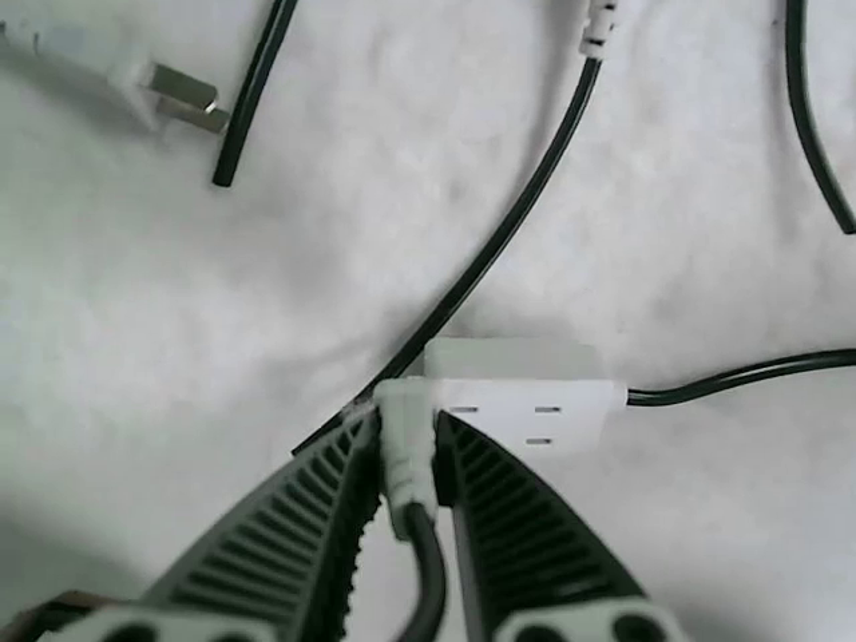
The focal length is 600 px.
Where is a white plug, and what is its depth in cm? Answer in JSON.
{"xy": [111, 66], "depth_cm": 14.0}
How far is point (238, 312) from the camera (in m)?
0.168
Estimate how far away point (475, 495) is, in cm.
10.3
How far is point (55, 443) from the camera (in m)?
0.182
